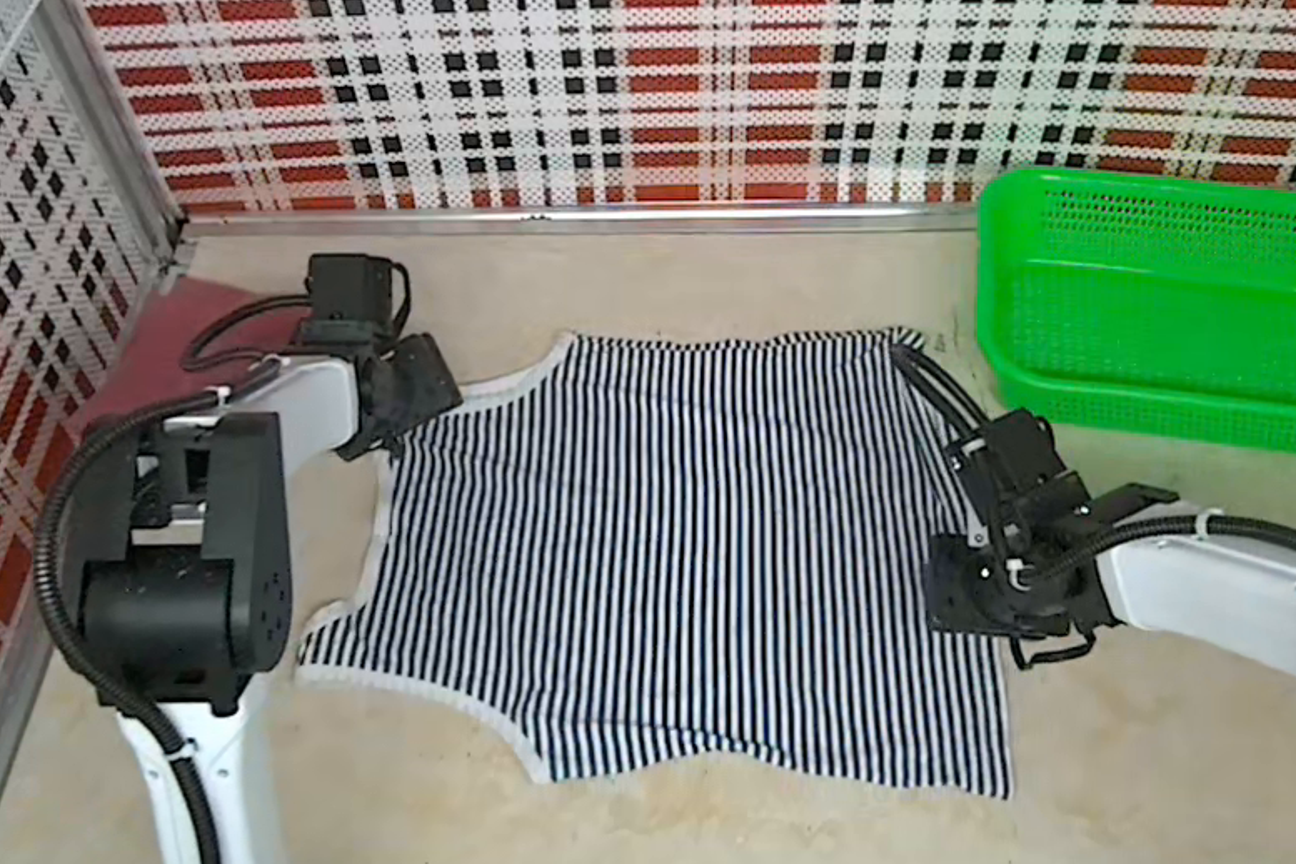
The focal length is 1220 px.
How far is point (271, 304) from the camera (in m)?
0.957
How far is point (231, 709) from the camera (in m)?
0.587
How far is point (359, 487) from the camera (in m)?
1.036
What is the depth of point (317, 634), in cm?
92.8
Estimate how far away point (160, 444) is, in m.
0.616
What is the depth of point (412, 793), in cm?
87.5
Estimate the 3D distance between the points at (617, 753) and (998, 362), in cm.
43.7
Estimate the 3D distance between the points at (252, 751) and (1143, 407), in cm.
73.5
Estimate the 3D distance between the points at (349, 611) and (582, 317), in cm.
33.9
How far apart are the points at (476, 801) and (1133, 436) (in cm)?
62.7
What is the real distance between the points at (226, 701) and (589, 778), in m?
0.353
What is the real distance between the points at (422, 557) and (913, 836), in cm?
43.2
